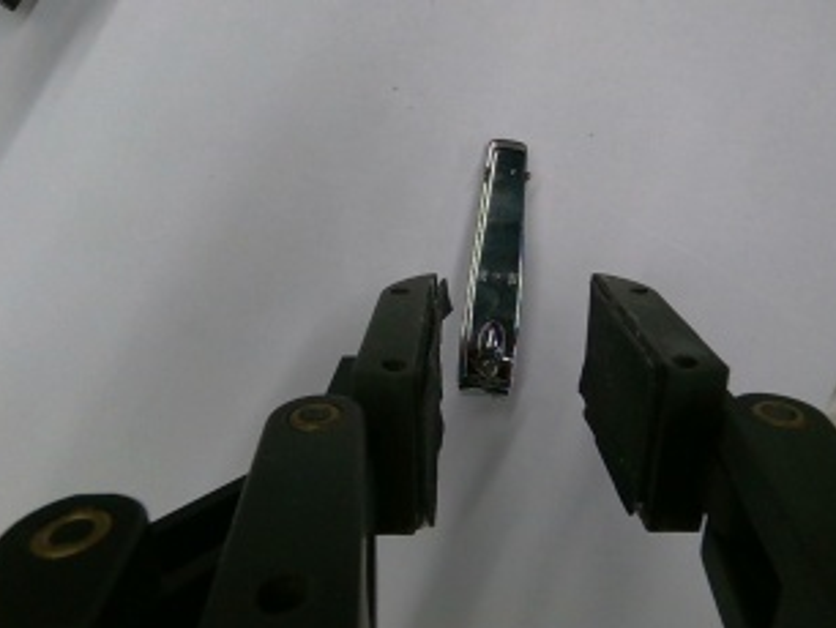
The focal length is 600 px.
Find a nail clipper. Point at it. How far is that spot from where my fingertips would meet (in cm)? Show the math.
Where the fingertips would meet: pixel (531, 338), depth ≈ 11.2 cm
Nail clipper: pixel (495, 266), depth ≈ 12.8 cm
Ahead = object depth - fingertip depth = 12.8 - 11.2 = 1.6 cm
Right of the fingertips ≈ -0.6 cm
Down from the fingertips ≈ -1.5 cm
Straight-line distance = sqrt(ahead^2 + right^2 + down^2) = sqrt(1.6^2 + (-0.6)^2 + (-1.5)^2) = 2.3 cm
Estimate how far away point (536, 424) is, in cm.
13.4
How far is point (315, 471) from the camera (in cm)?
6.3
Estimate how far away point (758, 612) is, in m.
0.062
